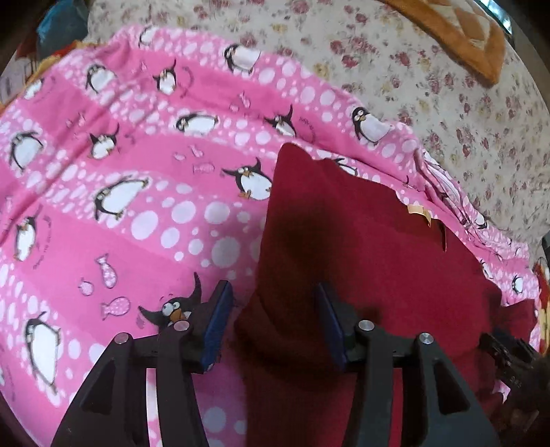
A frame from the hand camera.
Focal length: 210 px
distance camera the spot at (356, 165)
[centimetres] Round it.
Roughly 25 cm.

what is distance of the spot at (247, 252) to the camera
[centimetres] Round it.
The camera is 14 cm from the spot at (247, 252).

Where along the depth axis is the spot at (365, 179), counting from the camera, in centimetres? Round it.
It's about 23 cm away.

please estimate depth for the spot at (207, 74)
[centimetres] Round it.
22 cm from the camera.

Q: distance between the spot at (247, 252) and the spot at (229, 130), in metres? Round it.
Straight line: 0.17 m.

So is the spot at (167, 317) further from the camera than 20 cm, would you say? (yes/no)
No.

